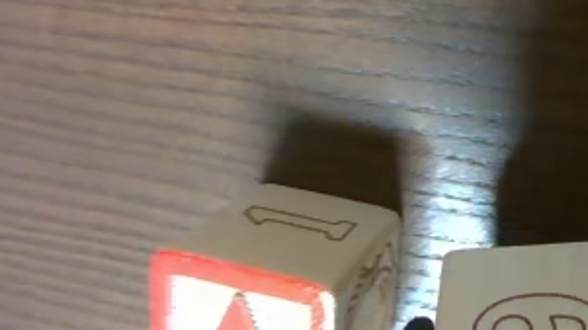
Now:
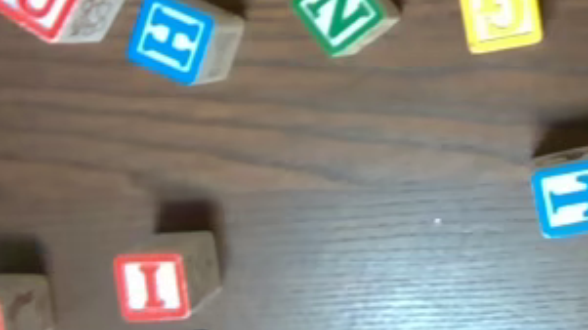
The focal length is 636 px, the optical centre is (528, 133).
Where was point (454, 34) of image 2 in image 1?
out of view
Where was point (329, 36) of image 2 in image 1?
out of view
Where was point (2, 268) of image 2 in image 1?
[295, 173]
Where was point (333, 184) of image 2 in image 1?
out of view
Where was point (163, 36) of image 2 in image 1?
out of view
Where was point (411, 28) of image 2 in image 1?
out of view
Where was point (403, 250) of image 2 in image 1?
out of view
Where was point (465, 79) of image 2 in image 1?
out of view
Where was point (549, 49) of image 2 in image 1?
out of view
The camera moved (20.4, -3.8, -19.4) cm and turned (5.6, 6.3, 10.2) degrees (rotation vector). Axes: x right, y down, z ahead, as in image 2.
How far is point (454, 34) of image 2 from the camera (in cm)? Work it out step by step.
In image 1: out of view, so can't triangulate
Depth by eye ≈ 28.9 cm
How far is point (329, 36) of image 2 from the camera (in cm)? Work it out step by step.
In image 1: out of view, so can't triangulate
Depth by eye ≈ 25.9 cm
